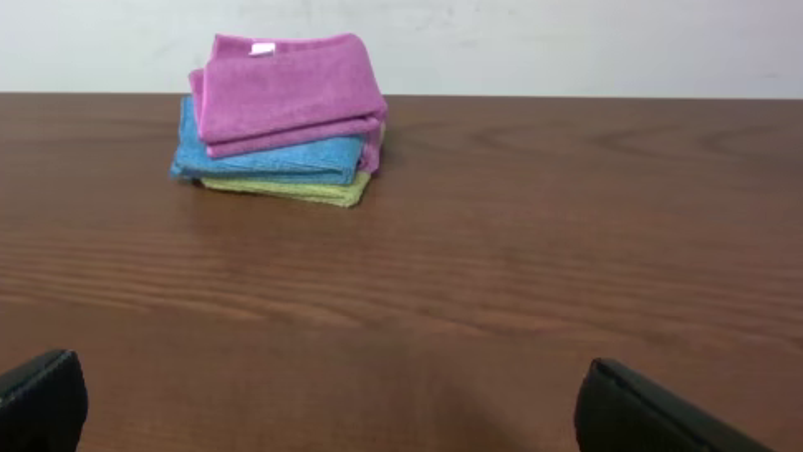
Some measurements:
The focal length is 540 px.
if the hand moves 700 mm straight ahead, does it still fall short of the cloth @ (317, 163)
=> No
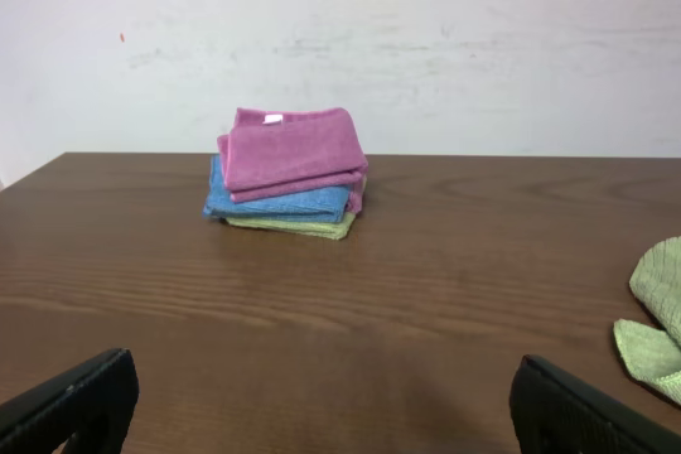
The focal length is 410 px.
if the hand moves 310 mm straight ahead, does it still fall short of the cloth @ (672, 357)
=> No
